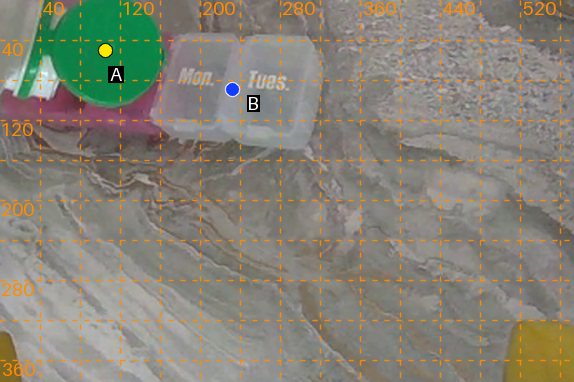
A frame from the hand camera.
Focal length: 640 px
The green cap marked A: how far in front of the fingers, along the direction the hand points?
Depth-wise, along the approach, the green cap marked A lies in front of the fingers by 141 mm.
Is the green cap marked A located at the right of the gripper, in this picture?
nope
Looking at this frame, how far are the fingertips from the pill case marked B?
The distance from the fingertips to the pill case marked B is 145 mm.
